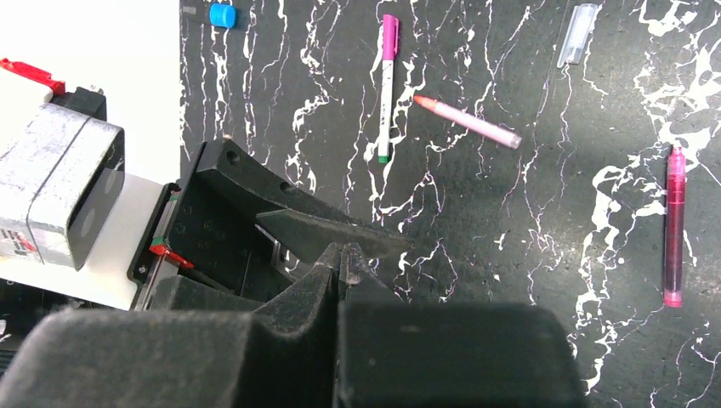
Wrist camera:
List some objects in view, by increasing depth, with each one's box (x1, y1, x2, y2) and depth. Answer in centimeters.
pink pen: [663, 142, 686, 308]; 25.4 cm
pink pen: [414, 95, 522, 149]; 31.8 cm
pink pen: [377, 14, 399, 163]; 34.9 cm

